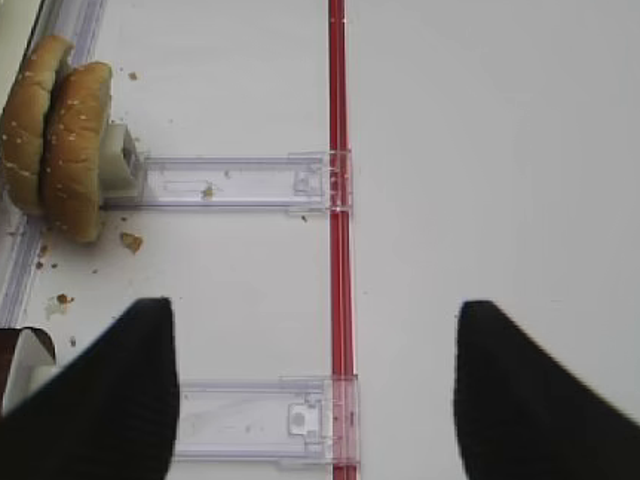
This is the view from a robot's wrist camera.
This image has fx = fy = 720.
how far is the holders at column 232, row 180 in front of gripper along the direction its pointing
Tell me briefly.
Approximately 18.6 centimetres.
In this wrist-cam shot, is the holders at column 232, row 180 on the left or the right side of the fingers? Tell me briefly.
It's left for the holders at column 232, row 180.
